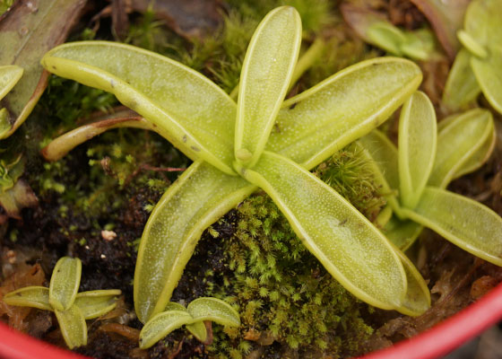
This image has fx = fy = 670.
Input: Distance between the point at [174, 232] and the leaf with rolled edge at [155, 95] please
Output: 1.7 centimeters.
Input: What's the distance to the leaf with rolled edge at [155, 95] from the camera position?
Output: 8.3 centimeters.
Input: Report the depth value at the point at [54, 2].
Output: 9.0 centimeters.
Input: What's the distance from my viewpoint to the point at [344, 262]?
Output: 7.6 centimeters.
